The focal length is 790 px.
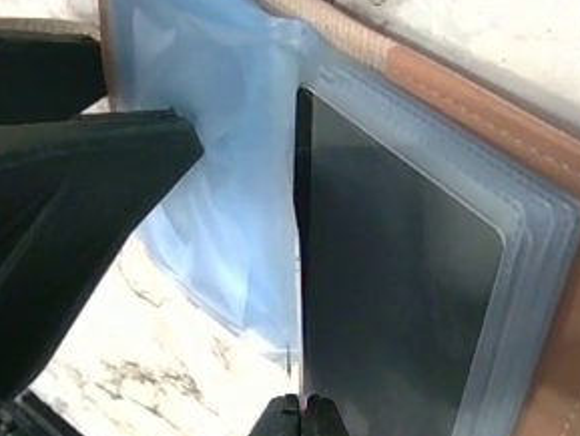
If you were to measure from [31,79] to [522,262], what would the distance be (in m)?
0.15

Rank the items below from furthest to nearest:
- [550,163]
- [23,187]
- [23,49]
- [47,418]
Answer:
[47,418] → [23,49] → [23,187] → [550,163]

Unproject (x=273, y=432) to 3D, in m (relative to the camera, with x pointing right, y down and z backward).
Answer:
(-0.002, 0.033, -0.118)

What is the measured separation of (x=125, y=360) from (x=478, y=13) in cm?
25.9

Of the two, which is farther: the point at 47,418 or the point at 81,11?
the point at 47,418

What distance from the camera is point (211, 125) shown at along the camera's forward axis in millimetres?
184

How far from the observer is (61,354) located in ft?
1.40

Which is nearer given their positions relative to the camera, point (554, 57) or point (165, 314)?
point (554, 57)

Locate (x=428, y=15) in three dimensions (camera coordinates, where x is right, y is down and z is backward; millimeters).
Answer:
(24, -34, -136)

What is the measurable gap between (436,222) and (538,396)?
0.04 metres

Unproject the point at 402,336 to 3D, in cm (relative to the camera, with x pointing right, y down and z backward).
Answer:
(2.1, 2.2, -14.6)

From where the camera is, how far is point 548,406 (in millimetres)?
134

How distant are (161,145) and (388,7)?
6.6 centimetres

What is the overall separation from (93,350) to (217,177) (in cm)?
21.5

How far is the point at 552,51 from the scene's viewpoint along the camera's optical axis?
0.12 metres

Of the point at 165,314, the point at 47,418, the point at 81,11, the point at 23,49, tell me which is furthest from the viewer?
the point at 47,418

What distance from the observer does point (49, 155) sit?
16.7cm

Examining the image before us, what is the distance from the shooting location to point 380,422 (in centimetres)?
16.3

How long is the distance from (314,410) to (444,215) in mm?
39

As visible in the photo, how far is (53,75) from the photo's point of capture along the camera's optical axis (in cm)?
21.8

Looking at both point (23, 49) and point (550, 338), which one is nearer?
point (550, 338)

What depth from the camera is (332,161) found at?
147 mm

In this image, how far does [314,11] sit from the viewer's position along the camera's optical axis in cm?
15.6
